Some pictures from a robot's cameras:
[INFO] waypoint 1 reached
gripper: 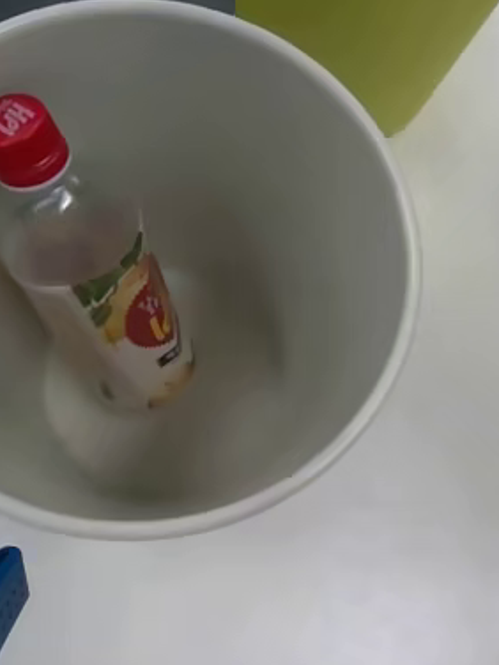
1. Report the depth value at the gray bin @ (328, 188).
approximately 31.8 cm
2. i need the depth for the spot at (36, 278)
approximately 32.6 cm
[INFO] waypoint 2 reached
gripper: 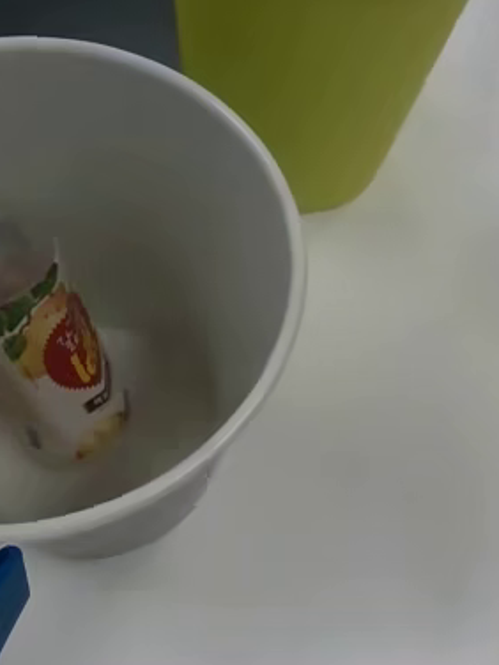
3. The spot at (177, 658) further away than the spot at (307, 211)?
nope
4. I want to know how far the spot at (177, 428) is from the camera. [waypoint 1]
approximately 45.6 cm
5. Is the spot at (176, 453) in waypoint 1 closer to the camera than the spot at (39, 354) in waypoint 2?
nope
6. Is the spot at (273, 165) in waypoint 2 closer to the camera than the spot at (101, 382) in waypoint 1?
yep
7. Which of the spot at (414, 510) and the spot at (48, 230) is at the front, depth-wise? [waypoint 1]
the spot at (48, 230)
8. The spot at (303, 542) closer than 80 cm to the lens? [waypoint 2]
yep
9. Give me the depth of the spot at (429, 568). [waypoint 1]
approximately 45.2 cm
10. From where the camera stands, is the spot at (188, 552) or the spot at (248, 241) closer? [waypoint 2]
the spot at (248, 241)
